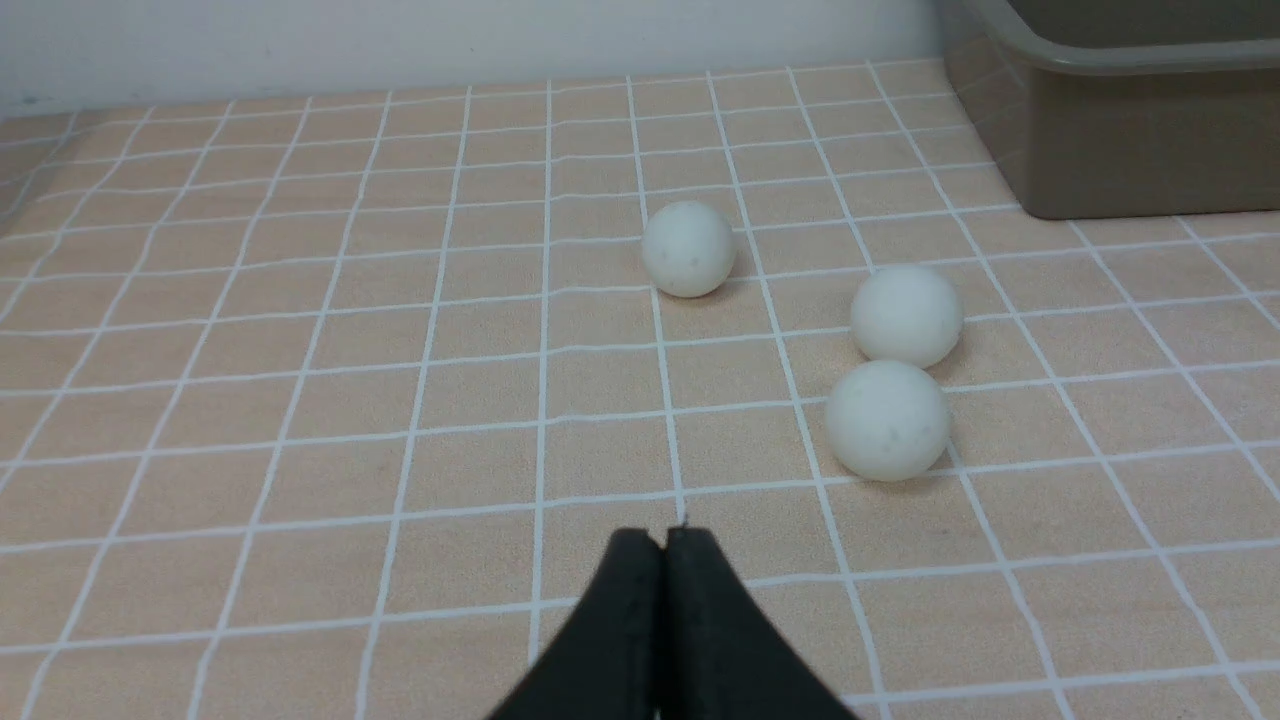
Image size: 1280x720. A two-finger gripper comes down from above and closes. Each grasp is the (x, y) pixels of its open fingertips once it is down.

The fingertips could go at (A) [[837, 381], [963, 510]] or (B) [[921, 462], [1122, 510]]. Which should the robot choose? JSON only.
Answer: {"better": "A", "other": "finger_hits_object"}

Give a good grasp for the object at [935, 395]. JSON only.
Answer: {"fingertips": [[789, 429], [974, 473]]}

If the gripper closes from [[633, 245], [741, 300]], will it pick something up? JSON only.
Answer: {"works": true}

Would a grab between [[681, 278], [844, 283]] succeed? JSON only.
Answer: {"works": false, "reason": "finger_hits_object"}

